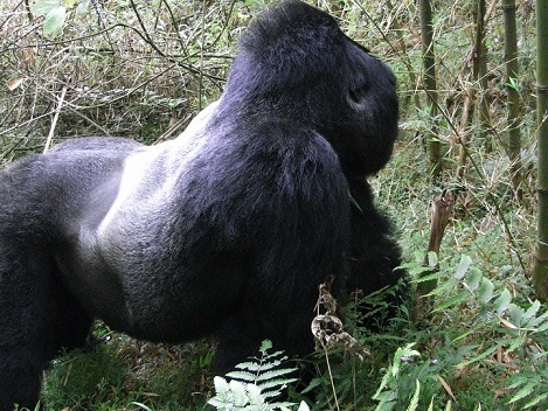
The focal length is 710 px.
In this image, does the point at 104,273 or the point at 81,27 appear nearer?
the point at 104,273

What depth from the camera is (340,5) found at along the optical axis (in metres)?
3.96

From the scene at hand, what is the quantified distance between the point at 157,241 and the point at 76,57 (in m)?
2.35

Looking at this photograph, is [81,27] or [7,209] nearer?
[7,209]

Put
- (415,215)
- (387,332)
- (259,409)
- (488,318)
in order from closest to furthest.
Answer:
(259,409)
(488,318)
(387,332)
(415,215)

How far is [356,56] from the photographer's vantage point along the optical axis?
261 centimetres

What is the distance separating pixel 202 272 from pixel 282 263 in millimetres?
322

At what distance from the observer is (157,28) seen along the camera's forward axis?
14.7 ft

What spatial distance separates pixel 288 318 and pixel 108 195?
0.92m

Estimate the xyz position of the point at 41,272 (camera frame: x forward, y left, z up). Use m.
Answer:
(2.71, 0.88, -0.25)

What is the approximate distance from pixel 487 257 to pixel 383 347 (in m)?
0.75

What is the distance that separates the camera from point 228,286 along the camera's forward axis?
95.8 inches

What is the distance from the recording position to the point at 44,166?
111 inches

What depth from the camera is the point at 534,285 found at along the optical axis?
8.20 ft

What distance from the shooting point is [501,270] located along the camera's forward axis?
2.75m

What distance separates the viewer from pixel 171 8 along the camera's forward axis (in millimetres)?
4443

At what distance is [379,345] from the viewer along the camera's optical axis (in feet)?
8.13

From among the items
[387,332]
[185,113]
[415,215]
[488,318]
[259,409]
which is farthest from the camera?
[185,113]

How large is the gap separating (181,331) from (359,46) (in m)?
1.27

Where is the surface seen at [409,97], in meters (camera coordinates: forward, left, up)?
(3.93, -0.75, 0.60)

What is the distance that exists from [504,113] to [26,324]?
270 cm

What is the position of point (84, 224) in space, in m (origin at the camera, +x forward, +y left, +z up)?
(2.69, 0.71, -0.07)

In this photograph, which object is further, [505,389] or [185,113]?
[185,113]
